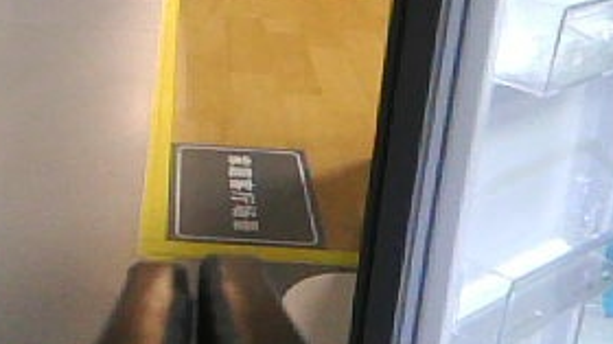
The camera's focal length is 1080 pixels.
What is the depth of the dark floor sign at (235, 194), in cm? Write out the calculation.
True size ≈ 29.0 cm
Edge pixels: (173, 191), (315, 199)
Apparent size = √((315 - 173)² + (199 - 191)²) = 142 px
Depth = focal length × true size / apparent size = 1080 × 29.0 / 142 = 220.6 cm
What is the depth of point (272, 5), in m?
3.476
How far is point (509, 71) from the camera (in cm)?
96.8
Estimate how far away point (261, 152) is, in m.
2.407
